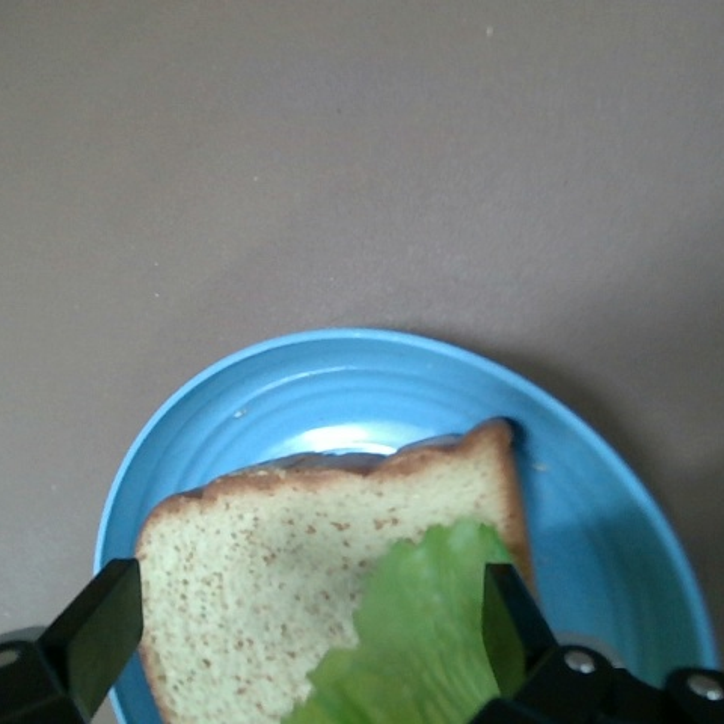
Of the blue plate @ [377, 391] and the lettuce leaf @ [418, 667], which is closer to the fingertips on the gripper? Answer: the lettuce leaf
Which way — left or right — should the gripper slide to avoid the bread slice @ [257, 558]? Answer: right
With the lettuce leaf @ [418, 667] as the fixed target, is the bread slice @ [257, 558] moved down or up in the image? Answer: down
